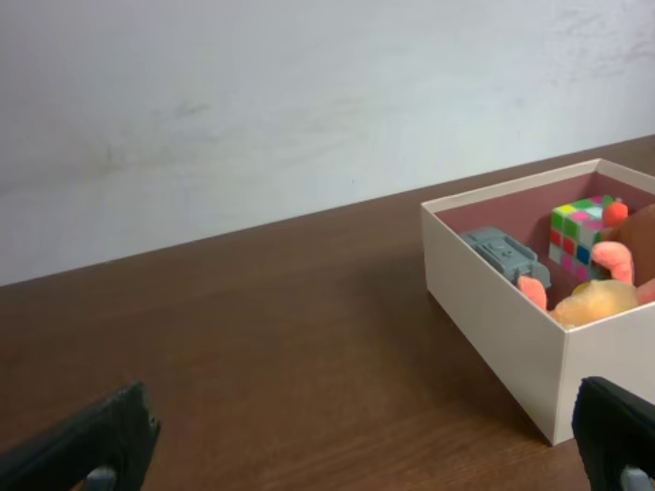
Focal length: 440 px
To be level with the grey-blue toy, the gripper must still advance 23 cm.
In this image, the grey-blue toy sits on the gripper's right.
